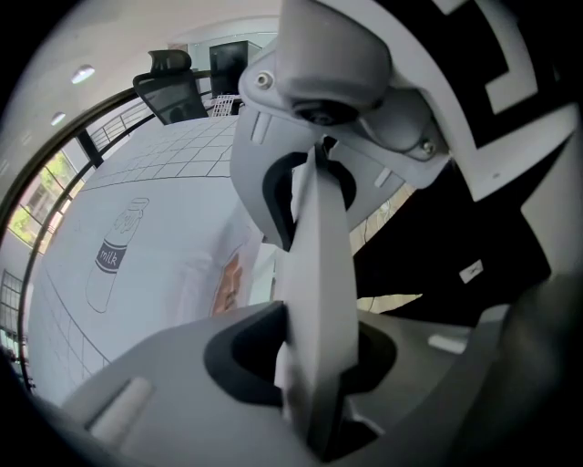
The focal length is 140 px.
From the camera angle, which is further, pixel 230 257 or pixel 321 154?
pixel 230 257

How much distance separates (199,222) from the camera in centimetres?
15.2

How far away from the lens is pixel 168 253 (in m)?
0.126

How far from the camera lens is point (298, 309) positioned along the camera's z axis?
0.284 ft

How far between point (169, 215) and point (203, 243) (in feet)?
0.265

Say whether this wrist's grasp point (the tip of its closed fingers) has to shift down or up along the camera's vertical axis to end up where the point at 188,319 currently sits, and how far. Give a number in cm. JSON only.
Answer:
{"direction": "down", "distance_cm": 2.7}

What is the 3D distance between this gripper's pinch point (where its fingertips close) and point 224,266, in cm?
10.7

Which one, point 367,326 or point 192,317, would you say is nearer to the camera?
point 367,326

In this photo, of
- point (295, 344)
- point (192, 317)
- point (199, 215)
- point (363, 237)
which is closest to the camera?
point (295, 344)

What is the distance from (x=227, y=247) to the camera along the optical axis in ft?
0.524

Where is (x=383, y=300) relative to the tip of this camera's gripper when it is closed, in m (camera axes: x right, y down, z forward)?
(0.641, 0.431, 0.730)

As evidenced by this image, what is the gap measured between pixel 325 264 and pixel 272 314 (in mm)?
58

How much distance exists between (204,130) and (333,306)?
0.513 metres

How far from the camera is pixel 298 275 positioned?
0.102m

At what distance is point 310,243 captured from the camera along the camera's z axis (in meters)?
0.094

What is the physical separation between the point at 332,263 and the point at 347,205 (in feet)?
0.130

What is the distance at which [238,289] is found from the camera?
0.225 metres

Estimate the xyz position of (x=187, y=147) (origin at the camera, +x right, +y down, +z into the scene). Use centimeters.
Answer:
(-26.5, -21.4, 25.3)

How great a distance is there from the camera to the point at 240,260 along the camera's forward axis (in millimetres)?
220

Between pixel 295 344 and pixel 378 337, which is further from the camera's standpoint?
pixel 295 344

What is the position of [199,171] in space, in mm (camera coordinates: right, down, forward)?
(-169, -111, 203)

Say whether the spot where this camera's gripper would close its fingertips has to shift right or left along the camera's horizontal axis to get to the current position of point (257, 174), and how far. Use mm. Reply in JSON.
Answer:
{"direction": "left", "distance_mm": 29}

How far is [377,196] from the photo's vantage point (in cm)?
7.5

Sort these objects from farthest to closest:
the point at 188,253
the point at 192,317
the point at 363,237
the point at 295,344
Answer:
the point at 363,237, the point at 188,253, the point at 192,317, the point at 295,344

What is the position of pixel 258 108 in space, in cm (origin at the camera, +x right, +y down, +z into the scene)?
(-1.6, -5.4, 4.6)

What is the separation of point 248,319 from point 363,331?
6.5 cm

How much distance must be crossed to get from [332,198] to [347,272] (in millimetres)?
53
